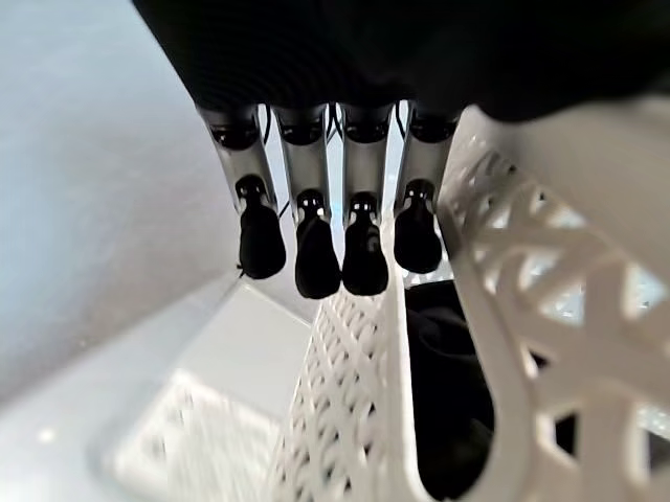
Operator: Could you figure out which of point (267, 77) and point (360, 475) is farther away?
Robot: Point (360, 475)
Operator: Point (376, 362) — depth (millimeters)? A rough figure will do. Spell it out.
Robot: One hundred twenty-six millimetres
Operator: Estimate the camera's range to point (365, 417). [millimeters] A rough figure will do. Spell it out.
Robot: One hundred twelve millimetres
Operator: Estimate the distance that separates point (382, 118) and point (360, 475). [millimeters] A rough figure will do. Spell it out.
Robot: One hundred three millimetres
Operator: Need the closer of point (214, 266) and point (382, 118) to the camera.
Robot: Point (382, 118)
Operator: What is the depth value of point (421, 183) (millimeters)? A rough figure will do. Spell it out.
Robot: One hundred fifteen millimetres
